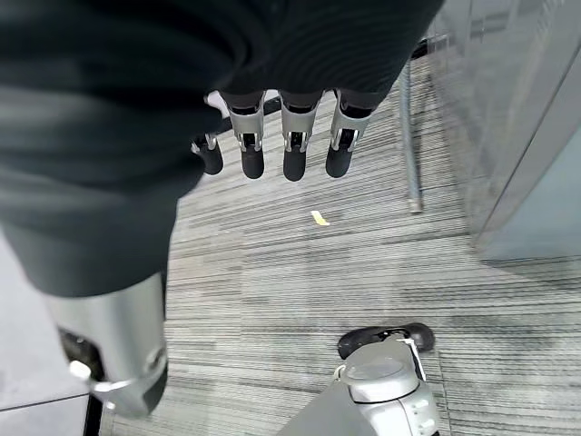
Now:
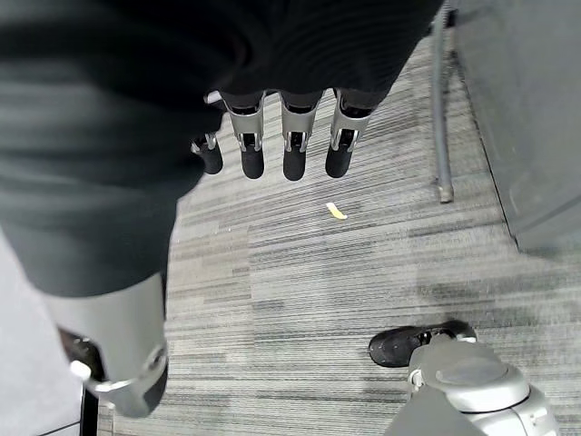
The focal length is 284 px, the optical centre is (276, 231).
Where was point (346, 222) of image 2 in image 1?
[328, 229]
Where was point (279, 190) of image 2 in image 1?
[272, 198]
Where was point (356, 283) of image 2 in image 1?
[332, 285]
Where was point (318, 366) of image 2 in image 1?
[293, 359]
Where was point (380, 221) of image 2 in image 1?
[358, 228]
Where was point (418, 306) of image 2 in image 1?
[385, 309]
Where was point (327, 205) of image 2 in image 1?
[312, 213]
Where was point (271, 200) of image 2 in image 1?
[265, 206]
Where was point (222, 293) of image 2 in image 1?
[217, 289]
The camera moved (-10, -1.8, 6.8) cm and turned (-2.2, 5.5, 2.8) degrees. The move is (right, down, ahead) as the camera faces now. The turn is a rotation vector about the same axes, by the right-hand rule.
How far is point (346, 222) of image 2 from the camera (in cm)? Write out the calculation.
Match in image 1: (328, 229)
Lens distortion: small
Without the rotation = (328, 229) rotated by (2.2, -5.5, -2.8) degrees = (300, 216)
Parallax in x = 300 − 346 = -46 px
Pixels from centre = 300 − 276 = 24 px
Depth = (focal length × move right − pixels from centre × move ahead) / parallax = (284 × (-10) − 24 × 6.8) / (-46) = (-2840 − 163.2) / (-46) = -3003.2 / (-46) = 65.3 cm
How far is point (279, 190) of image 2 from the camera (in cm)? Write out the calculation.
Match in image 1: (272, 198)
Lens distortion: small
Without the rotation = (272, 198) rotated by (2.2, -5.5, -2.8) degrees = (243, 188)
Parallax in x = 243 − 279 = -36 px
Pixels from centre = 243 − 276 = -33 px
Depth = (focal length × move right − pixels from centre × move ahead) / parallax = (284 × (-10) − (-33) × 6.8) / (-36) = (-2840 − (-224.4)) / (-36) = -2615.6 / (-36) = 72.7 cm
